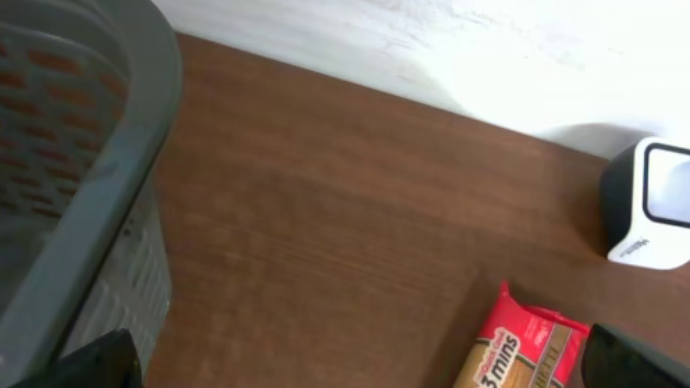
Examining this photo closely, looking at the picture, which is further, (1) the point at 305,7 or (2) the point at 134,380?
(1) the point at 305,7

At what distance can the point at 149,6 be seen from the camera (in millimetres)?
200

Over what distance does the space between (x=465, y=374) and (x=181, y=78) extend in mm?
340

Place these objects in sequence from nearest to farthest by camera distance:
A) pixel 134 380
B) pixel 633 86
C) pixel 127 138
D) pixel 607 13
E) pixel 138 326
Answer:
1. pixel 134 380
2. pixel 127 138
3. pixel 138 326
4. pixel 607 13
5. pixel 633 86

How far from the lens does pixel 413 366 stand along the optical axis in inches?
16.28

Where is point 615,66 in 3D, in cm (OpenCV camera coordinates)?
(28.2, -13.3, 45.4)

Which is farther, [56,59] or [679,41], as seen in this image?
[679,41]

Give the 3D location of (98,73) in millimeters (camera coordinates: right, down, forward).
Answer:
(-127, -62, 238)

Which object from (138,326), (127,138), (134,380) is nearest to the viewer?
(134,380)

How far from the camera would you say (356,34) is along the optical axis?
50.8 centimetres

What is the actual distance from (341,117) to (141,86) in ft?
1.215

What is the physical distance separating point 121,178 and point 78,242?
0.026m

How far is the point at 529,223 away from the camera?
50.4cm

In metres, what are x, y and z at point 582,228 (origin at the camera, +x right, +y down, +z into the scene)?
(0.276, 0.041, 0.511)

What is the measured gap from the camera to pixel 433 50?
500 mm

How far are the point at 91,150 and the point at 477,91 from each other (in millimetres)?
409

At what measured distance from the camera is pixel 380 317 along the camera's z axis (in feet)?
1.415

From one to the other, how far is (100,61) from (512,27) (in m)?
0.380

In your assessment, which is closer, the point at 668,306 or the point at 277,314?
the point at 277,314

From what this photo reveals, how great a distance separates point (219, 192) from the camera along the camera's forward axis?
0.470 m

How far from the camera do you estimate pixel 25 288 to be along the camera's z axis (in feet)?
0.453

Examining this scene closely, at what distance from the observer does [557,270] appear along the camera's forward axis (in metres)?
0.481

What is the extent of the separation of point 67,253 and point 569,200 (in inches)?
20.57
